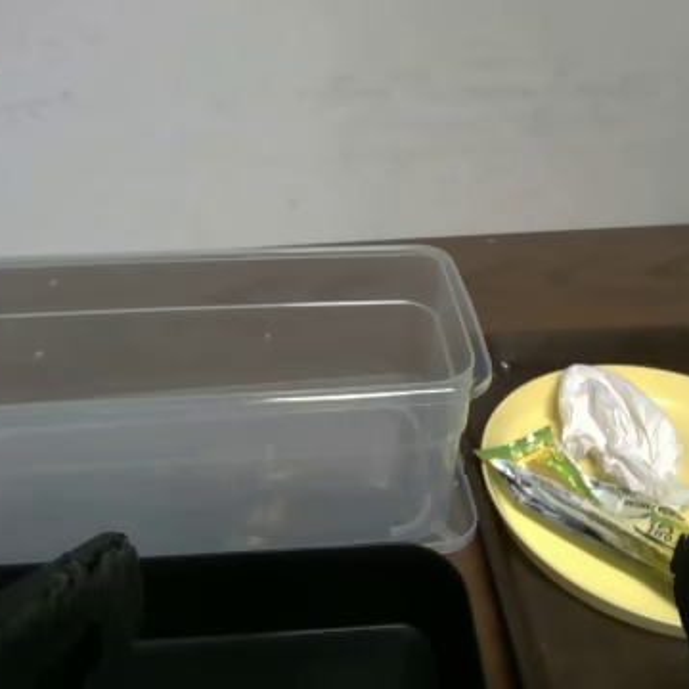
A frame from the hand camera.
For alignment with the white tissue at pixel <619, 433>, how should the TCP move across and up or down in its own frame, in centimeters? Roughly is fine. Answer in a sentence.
The sideways and vertical offset from the gripper's axis to the white tissue at pixel <619, 433> is 12 centimetres right and 12 centimetres down.
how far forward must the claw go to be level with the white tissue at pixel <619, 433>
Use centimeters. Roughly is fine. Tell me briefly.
Roughly 21 centimetres ahead of the tips.
